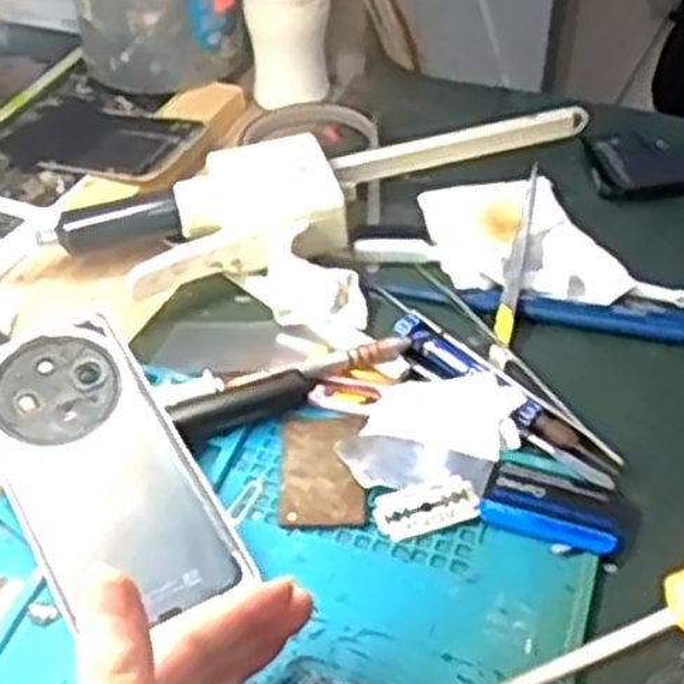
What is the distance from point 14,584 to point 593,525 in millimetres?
236

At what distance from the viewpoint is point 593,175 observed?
626 mm

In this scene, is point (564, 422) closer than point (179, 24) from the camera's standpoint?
Yes

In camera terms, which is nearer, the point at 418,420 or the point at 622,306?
the point at 418,420

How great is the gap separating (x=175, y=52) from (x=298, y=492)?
354mm

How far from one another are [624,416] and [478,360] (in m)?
0.070

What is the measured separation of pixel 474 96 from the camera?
712 mm

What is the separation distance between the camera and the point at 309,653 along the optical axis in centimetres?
39.7

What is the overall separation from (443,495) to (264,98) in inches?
13.86

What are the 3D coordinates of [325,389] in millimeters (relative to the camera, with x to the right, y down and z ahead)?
(-8, 22, 496)

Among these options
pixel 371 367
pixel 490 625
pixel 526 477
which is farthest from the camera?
pixel 371 367

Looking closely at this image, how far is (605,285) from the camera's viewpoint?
1.793 feet

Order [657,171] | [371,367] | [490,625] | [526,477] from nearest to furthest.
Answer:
[490,625] < [526,477] < [371,367] < [657,171]

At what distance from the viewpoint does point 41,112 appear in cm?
69.3

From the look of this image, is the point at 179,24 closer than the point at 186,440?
No

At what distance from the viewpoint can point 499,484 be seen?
45.4 cm

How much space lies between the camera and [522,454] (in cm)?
46.8

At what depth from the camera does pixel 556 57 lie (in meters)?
1.342

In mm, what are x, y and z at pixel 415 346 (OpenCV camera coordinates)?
(35, 2, 513)

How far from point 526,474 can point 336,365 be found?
0.340ft

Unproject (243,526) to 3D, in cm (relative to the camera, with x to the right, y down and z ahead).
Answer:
(-4.2, 7.8, 44.2)

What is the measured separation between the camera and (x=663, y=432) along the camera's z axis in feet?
1.578

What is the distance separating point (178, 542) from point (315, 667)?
0.076 meters
